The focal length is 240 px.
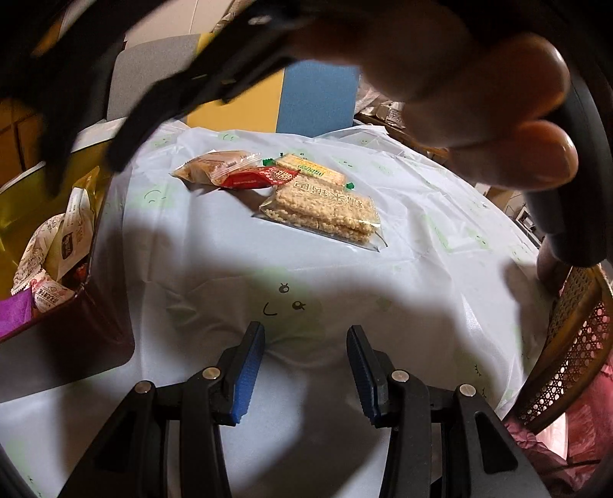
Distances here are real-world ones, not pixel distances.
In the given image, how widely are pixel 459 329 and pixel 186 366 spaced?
7.51 inches

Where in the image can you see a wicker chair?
[575,345]

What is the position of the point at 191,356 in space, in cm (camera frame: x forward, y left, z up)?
(10.4, 5.7, -4.5)

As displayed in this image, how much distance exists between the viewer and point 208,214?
188 mm

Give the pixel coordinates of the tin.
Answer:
(96, 245)

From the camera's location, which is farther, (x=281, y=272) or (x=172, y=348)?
(x=281, y=272)

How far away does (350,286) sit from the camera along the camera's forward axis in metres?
0.162

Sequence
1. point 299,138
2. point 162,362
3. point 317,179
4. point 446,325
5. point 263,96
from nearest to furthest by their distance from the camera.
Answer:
point 162,362, point 446,325, point 317,179, point 299,138, point 263,96

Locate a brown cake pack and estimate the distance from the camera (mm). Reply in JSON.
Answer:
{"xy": [215, 167], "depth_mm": 206}

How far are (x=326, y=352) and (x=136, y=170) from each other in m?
0.291

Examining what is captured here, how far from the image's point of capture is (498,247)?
313 mm

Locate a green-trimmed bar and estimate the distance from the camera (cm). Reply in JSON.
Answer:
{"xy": [310, 169], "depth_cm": 26.8}

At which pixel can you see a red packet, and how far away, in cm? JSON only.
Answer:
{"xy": [261, 178], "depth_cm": 19.2}

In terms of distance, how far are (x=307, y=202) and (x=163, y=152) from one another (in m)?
0.240

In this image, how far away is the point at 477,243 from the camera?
0.290m

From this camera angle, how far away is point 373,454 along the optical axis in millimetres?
85

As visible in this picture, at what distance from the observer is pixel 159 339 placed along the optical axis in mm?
104

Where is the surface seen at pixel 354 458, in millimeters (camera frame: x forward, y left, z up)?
(83, -24, -91)

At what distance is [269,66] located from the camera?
85mm

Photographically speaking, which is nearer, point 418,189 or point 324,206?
point 324,206

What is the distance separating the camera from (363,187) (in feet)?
1.016

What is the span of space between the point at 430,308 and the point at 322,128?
98.6 cm
